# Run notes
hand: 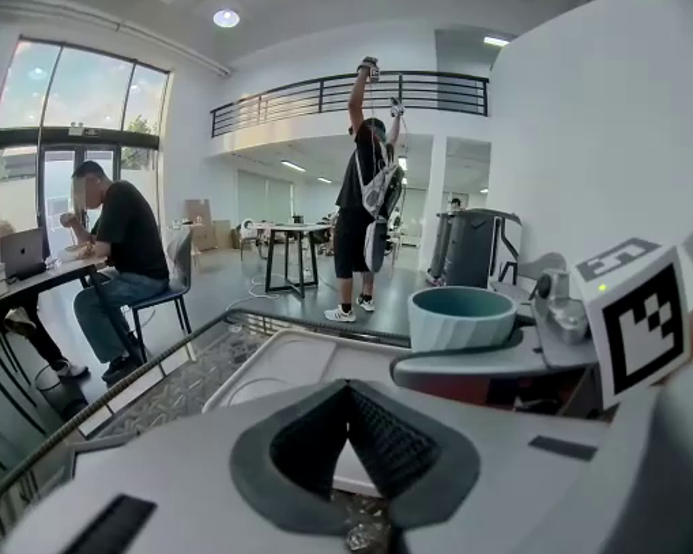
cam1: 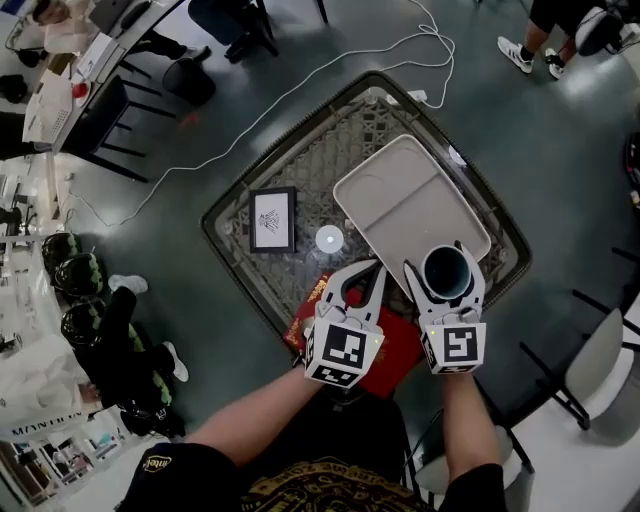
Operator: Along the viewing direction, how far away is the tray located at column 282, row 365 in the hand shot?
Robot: Approximately 0.31m.
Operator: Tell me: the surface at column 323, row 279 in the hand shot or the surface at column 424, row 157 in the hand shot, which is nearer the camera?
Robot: The surface at column 323, row 279 in the hand shot is the nearer one.
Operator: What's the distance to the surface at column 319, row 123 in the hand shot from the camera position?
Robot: Around 3.28m.
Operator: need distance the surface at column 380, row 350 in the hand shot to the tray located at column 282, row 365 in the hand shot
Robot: I'd say 0.17m.
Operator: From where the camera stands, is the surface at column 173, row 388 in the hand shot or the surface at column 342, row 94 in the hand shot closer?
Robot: Looks like the surface at column 173, row 388 in the hand shot.
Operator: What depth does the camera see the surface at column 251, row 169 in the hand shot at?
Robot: I'd estimate 5.47m.
